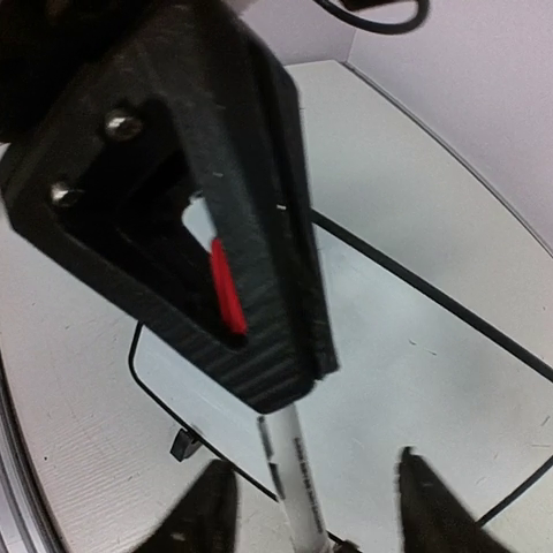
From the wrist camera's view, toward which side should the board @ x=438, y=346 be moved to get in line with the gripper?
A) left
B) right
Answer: A)
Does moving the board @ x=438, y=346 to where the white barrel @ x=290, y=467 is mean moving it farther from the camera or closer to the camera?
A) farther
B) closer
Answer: B)
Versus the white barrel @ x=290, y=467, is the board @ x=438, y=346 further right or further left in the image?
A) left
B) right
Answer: B)
